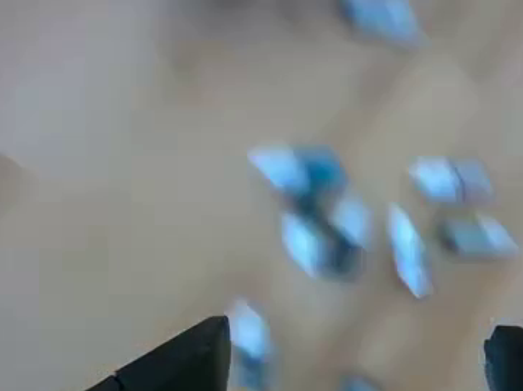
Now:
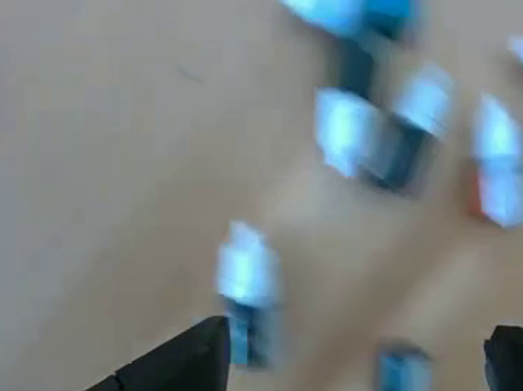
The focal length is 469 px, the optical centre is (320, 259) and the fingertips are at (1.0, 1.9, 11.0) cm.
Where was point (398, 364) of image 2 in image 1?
[353, 390]
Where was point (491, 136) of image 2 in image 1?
[400, 233]
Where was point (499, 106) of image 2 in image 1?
[403, 213]
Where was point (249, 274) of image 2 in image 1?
[249, 334]
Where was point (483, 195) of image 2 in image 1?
[401, 275]
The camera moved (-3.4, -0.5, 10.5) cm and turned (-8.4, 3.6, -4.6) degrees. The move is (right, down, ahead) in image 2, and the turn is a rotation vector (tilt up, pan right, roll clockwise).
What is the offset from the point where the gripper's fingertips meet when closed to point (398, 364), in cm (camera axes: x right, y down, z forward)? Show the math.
Same point in image 1: (353, 390)
Lens distortion: small
Corrected for the turn = (353, 390) rotated by (8.4, -3.6, 4.6) degrees = (315, 319)
Disparity in x = 315 − 398 = -83 px
Pixels from centre = 315 − 320 = -5 px
Depth = (focal length × move right − pixels from centre × move ahead) ÷ disparity = (469 × (-3.4) − (-5) × 10.5) ÷ (-83) = (-1594.6 − (-52.5)) ÷ (-83) = -1542.1 ÷ (-83) = 18.6 cm
Right of the camera = (x − centre x) × depth ÷ focal length = (398 − 320) × 18.6 ÷ 469 = 3.1 cm
Down from the camera = (y − centre y) × depth ÷ focal length = (364 − 259) × 18.6 ÷ 469 = 4.2 cm
From the fingertips = (right, down, depth) − fingertips = (3.1, 4.2, 18.6) − (1.0, 1.9, 11.0) = (2.1, 2.3, 7.6) cm
Is that point where the fingertips would close? no
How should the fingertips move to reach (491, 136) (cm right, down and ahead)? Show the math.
Same point in image 1: (400, 233)
Lens distortion: small
Corrected for the turn = (400, 233) rotated by (8.4, -3.6, 4.6) degrees = (376, 169)
Disparity in x = 376 − 491 = -115 px
Pixels from centre = 376 − 320 = 56 px
Depth = (focal length × move right − pixels from centre × move ahead) ÷ disparity = (469 × (-3.4) − 56 × 10.5) ÷ (-115) = (-1594.6 − 588) ÷ (-115) = -2182.6 ÷ (-115) = 19.0 cm
Right of the camera = (x − centre x) × depth ÷ focal length = (491 − 320) × 19.0 ÷ 469 = 6.9 cm
Down from the camera = (y − centre y) × depth ÷ focal length = (136 − 259) × 19.0 ÷ 469 = -5.0 cm
From the fingertips = (right, down, depth) − fingertips = (6.9, -5.0, 19.0) − (1.0, 1.9, 11.0) = (5.9, -6.9, 8.0) cm
Is that point where the fingertips would close? no
